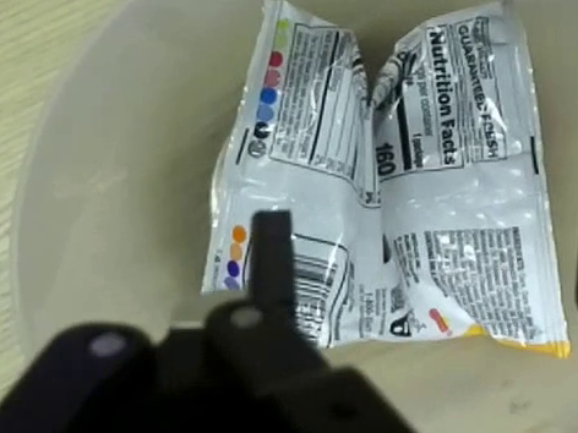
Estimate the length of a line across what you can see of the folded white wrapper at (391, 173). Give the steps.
Real span ~ 10.7 cm
Endpoints: (217, 167), (545, 179)
Apparent span = sqrt((545 - 217)**2 + (179 - 167)**2) = 328 px
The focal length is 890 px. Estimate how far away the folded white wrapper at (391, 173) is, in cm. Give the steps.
Distance from the camera = focal length * real span / apparent span = 890 * 10.7 / 328 = 29.0 cm
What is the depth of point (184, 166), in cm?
31.6
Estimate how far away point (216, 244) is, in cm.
31.0
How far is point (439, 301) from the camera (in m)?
0.31
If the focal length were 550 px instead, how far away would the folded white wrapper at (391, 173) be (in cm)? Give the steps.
Distance from the camera = focal length * real span / apparent span = 550 * 10.7 / 328 = 17.9 cm
